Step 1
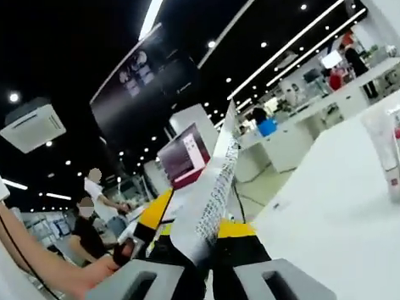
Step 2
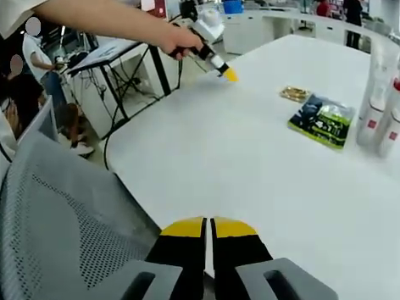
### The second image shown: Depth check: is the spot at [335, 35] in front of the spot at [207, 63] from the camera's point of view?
Nope

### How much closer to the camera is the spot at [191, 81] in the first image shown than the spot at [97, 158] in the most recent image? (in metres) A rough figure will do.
0.9

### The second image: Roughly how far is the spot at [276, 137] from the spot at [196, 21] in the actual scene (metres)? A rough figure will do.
0.3

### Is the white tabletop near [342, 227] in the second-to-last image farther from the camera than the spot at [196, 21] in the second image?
Nope

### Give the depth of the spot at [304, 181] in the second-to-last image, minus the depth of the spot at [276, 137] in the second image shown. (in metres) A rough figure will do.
0.3

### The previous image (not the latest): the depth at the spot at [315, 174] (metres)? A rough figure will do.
0.6

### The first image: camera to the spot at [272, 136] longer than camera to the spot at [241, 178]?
Nope

